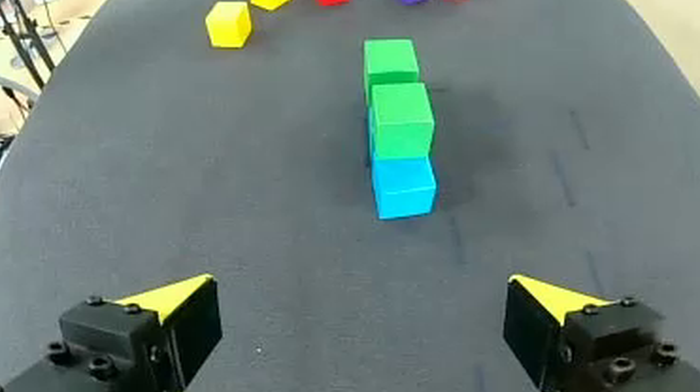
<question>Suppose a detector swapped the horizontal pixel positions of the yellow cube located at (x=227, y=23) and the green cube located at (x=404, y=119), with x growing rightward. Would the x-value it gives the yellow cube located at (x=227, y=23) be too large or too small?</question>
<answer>too large</answer>
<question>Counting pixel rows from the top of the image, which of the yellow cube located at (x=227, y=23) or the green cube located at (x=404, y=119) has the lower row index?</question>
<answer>the yellow cube</answer>
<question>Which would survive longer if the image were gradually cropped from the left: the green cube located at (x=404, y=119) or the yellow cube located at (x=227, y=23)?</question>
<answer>the green cube</answer>
